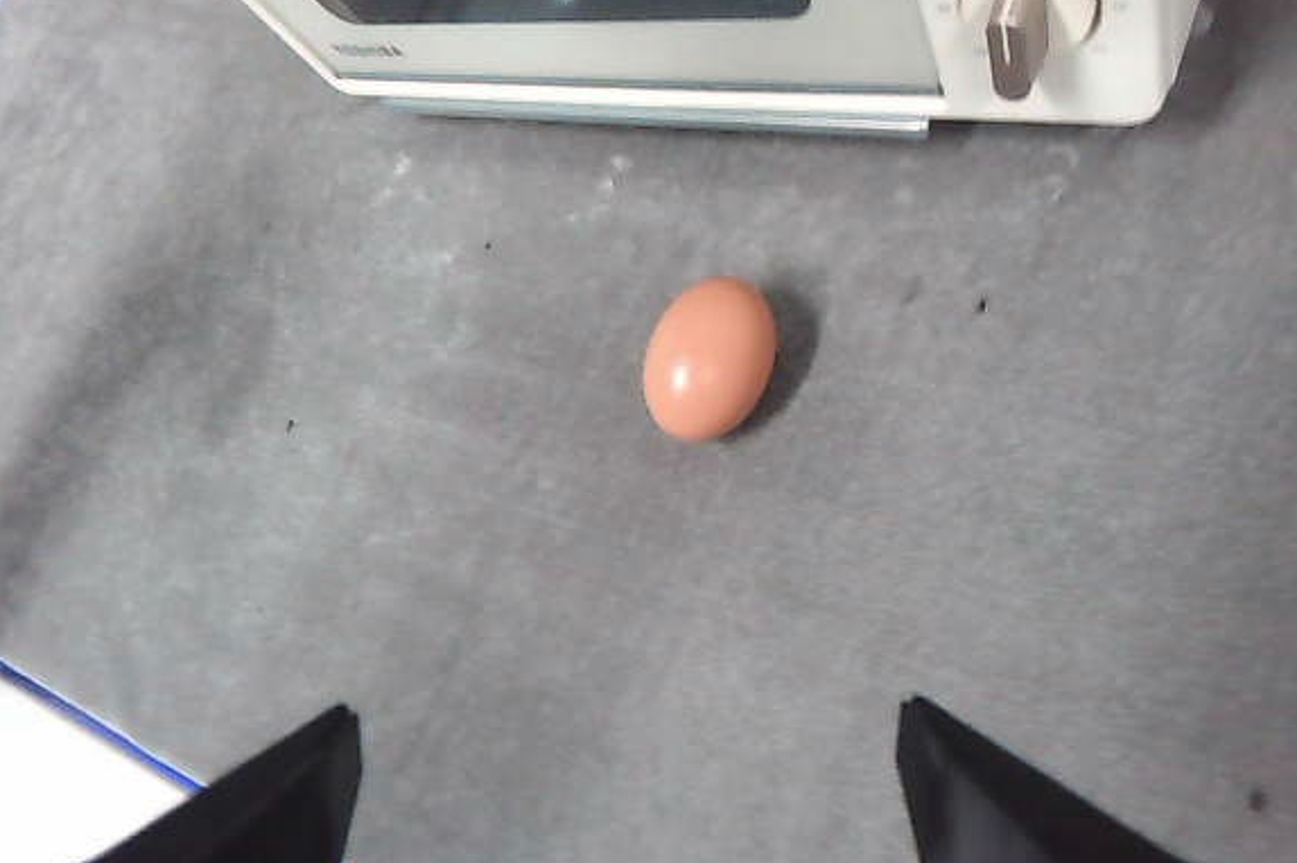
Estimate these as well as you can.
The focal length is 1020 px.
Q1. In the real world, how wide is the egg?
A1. 0.041 metres

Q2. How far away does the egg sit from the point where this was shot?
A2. 0.334 metres

